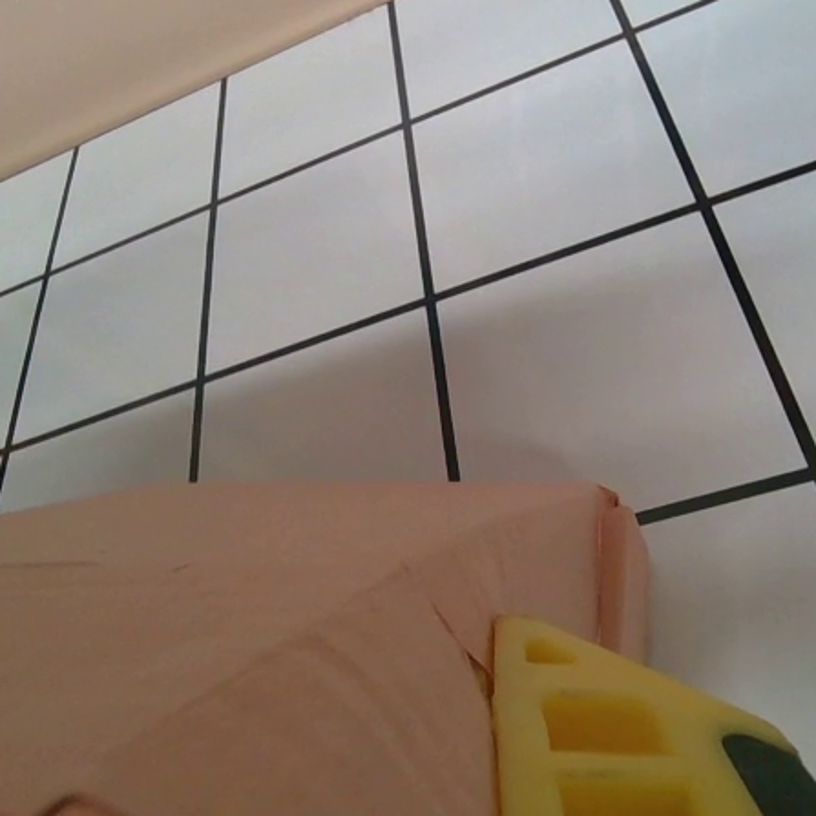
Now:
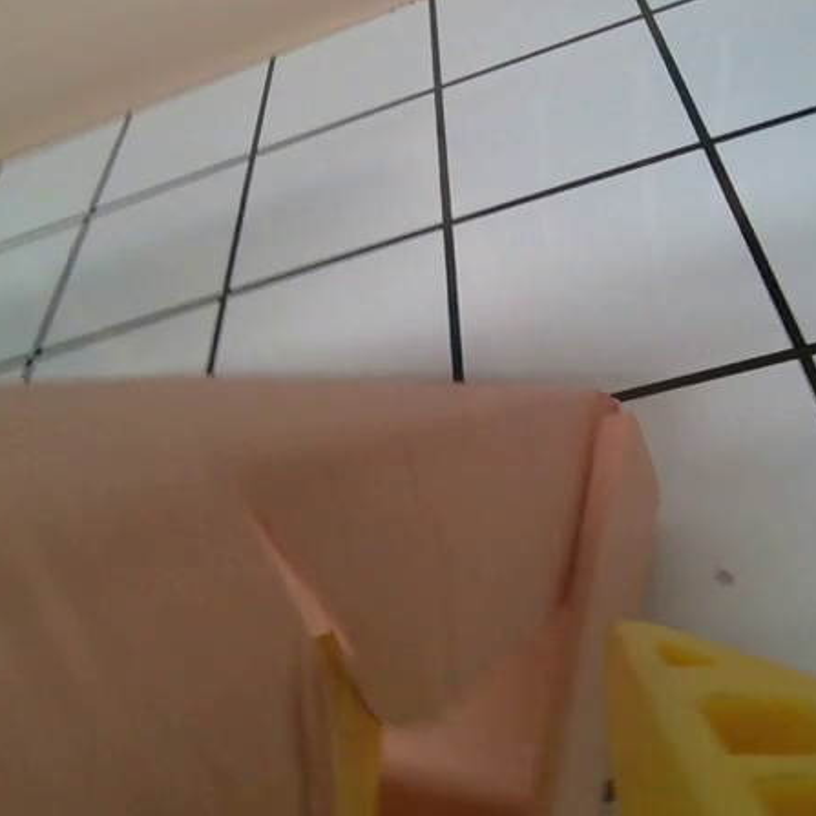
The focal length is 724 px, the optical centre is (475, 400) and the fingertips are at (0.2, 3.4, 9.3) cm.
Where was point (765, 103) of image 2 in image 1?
[764, 155]
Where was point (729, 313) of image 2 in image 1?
[739, 422]
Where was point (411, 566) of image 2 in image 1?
out of view
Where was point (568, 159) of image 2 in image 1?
[555, 221]
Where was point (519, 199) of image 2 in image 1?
[506, 271]
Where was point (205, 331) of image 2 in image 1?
[186, 427]
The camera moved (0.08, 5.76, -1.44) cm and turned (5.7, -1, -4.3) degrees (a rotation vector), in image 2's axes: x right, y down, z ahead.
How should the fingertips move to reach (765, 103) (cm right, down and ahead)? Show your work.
Match in image 1: (764, 155)
Lens distortion: small
Corrected for the turn = (764, 155) rotated by (-5.7, 1, 4.3) degrees = (785, 253)
Shift in y = 253 - 103 = 150 px
Pixels from centre = 253 - 400 = -147 px
Depth = (focal length * move down - pixels from centre * move ahead) / shift = (724 * 5.76 - (-147) * (-1.44)) / 150 = (4170.24 - 211.68) / 150 = 3958.56 / 150 = 26.4 cm
Right of the camera = (x - centre x) * depth / focal length = (765 - 475) * 26.4 / 724 = 10.6 cm
Down from the camera = (y - centre y) * depth / focal length = (103 - 400) * 26.4 / 724 = -10.8 cm
Offset = (right, down, depth) - fingertips = (10.6, -10.8, 26.4) - (0.2, 3.4, 9.3) = (10.4, -14.2, 17.1) cm
Would the fingertips close on that exact spot? no
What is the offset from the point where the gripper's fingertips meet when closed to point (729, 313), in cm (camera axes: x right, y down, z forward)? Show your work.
Match in image 1: (739, 422)
Lens distortion: small
Corrected for the turn = (739, 422) rotated by (-5.7, 1, 4.3) degrees = (751, 515)
Shift in y = 515 - 313 = 202 px
Pixels from centre = 515 - 400 = 115 px
Depth = (focal length * move down - pixels from centre * move ahead) / shift = (724 * 5.76 - 115 * (-1.44)) / 202 = (4170.24 - (-165.6)) / 202 = 4335.84 / 202 = 21.5 cm
Right of the camera = (x - centre x) * depth / focal length = (729 - 475) * 21.5 / 724 = 7.5 cm
Down from the camera = (y - centre y) * depth / focal length = (313 - 400) * 21.5 / 724 = -2.6 cm
Offset = (right, down, depth) - fingertips = (7.5, -2.6, 21.5) - (0.2, 3.4, 9.3) = (7.3, -6.0, 12.2) cm
Would the fingertips close on that exact spot? no
